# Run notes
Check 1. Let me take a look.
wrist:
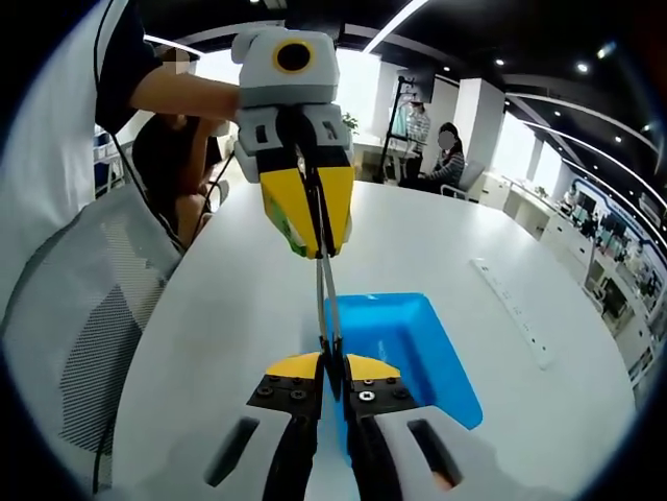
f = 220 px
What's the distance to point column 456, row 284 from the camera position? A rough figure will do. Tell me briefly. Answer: The depth is 0.35 meters.
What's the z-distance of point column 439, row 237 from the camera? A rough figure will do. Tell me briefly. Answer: Roughly 0.49 meters.
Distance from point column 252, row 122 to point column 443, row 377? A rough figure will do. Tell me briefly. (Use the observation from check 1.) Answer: About 0.28 meters.
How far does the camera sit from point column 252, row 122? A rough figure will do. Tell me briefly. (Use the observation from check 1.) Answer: 0.13 meters, roughly.
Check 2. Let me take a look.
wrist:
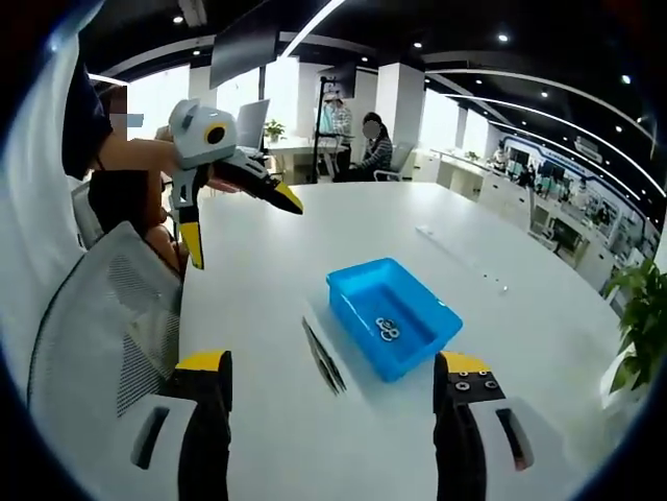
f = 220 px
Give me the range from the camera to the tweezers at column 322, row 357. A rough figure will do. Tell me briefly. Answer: The camera is 0.25 meters from the tweezers at column 322, row 357.
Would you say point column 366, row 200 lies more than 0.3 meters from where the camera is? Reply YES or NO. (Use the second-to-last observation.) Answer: YES
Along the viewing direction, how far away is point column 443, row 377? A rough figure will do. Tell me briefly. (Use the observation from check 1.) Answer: The depth is 0.18 meters.
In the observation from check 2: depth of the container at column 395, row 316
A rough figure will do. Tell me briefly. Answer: I'd estimate 0.31 meters.
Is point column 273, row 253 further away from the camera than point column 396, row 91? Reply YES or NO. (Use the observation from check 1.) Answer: NO
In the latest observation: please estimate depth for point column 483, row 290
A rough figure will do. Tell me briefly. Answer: Estimated at 0.38 meters.
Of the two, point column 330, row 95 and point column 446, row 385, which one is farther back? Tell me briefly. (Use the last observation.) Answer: Point column 330, row 95 lies farther out.
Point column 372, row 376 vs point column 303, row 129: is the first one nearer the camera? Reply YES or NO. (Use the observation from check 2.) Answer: YES
